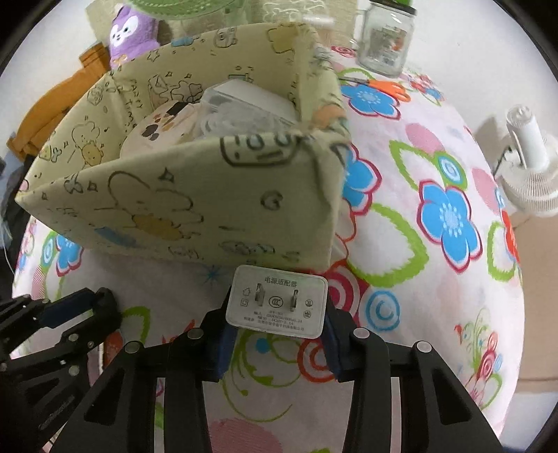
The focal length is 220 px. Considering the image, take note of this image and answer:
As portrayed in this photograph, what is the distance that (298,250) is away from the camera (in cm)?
8.8

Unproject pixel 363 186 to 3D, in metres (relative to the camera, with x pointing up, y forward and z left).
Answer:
(0.041, 0.156, -0.068)

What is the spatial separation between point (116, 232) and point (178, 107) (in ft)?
0.418

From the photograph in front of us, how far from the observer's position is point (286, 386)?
108 mm

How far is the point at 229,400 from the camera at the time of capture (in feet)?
0.343

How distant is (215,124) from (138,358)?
0.118 meters

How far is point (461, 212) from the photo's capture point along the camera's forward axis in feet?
0.474

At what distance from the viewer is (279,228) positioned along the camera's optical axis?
0.228 feet

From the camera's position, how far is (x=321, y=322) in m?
0.080

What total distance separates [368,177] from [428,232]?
67 mm

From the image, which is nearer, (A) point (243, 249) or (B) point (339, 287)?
(A) point (243, 249)

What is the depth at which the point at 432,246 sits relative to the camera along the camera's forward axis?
0.442 feet

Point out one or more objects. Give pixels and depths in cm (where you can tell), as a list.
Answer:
- white power adapter (277, 301): 8.4 cm
- glass jar (387, 38)
- small white fan (530, 167)

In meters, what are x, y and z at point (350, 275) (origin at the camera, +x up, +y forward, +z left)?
(-0.024, 0.132, -0.047)

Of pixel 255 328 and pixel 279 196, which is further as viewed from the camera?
pixel 255 328

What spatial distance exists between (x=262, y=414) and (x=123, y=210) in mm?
133

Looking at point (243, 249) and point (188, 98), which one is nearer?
point (243, 249)

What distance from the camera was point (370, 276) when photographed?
13.0 centimetres
